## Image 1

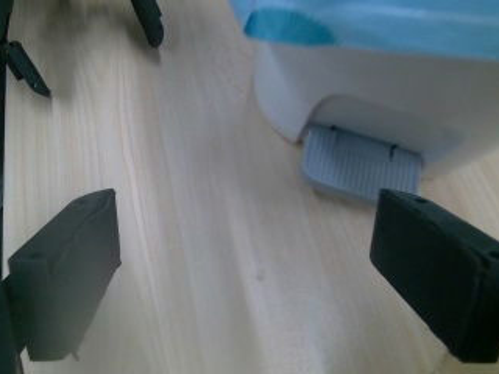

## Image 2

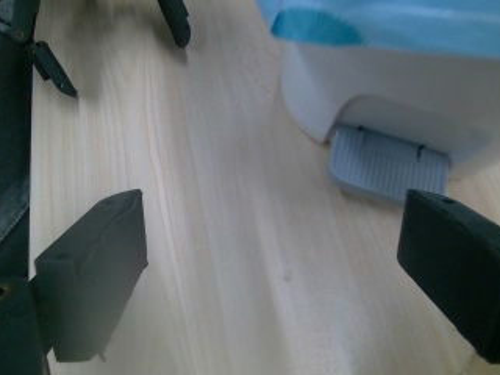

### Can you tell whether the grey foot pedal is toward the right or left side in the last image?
right

